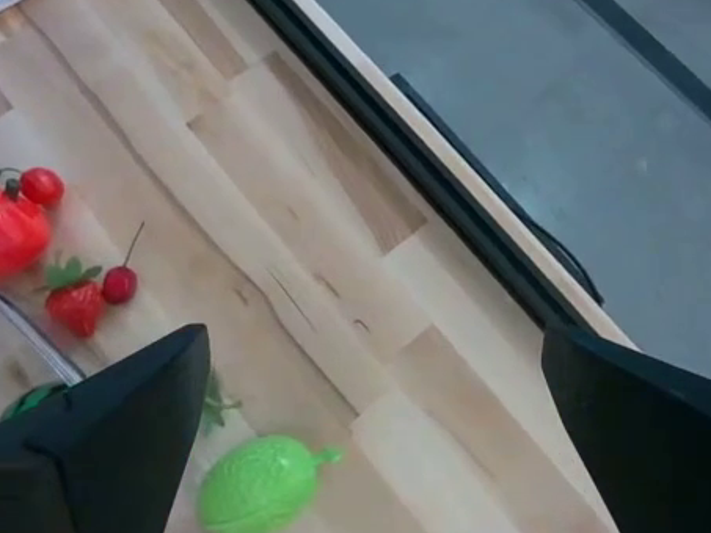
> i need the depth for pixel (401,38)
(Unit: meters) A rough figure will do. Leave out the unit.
1.36
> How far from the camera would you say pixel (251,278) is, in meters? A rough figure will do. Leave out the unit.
0.34
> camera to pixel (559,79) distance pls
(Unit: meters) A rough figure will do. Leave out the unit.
1.37
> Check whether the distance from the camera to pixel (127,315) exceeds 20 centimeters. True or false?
True
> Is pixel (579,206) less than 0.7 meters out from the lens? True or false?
False
